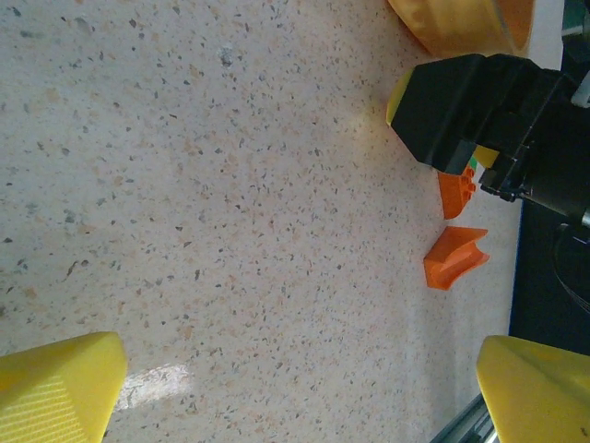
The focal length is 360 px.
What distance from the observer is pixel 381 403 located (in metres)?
0.286

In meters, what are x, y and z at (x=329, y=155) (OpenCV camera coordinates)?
(0.020, -0.039, 0.213)

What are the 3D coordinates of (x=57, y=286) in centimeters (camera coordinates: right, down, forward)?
(-7.6, 2.1, 11.4)

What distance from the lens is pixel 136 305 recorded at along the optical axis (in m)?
0.133

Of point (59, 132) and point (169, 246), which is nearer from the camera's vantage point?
point (59, 132)

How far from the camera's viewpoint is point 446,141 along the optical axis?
0.194 meters

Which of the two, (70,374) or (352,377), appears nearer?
(70,374)

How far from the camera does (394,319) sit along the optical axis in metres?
0.292

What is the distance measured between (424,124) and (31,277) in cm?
19.2

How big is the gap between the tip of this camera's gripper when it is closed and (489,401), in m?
0.048

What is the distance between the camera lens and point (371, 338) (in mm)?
266

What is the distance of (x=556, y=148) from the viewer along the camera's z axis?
0.577 ft

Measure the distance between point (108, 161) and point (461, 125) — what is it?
169 millimetres

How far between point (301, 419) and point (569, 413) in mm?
176

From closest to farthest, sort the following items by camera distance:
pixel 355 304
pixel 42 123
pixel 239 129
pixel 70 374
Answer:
pixel 70 374, pixel 42 123, pixel 239 129, pixel 355 304

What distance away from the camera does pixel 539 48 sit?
1.420 feet

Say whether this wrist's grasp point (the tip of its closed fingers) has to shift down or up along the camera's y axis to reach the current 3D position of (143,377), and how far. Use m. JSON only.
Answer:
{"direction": "down", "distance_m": 0.026}

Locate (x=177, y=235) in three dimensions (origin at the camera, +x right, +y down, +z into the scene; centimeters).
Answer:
(-4.7, 0.6, 14.4)

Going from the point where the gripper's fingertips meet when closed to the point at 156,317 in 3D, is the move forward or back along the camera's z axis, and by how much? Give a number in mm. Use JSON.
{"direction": "forward", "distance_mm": 47}

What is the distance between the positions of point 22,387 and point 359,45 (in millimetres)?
235

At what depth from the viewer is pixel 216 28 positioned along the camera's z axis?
0.491 feet

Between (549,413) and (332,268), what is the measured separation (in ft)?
0.519

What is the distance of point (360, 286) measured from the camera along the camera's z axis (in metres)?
0.249

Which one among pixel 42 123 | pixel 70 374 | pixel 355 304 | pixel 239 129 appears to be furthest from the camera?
pixel 355 304

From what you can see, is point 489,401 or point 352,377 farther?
point 352,377

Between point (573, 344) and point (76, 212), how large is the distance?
2.533ft

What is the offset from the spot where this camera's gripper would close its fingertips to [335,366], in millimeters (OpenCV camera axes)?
(25, 61, 140)
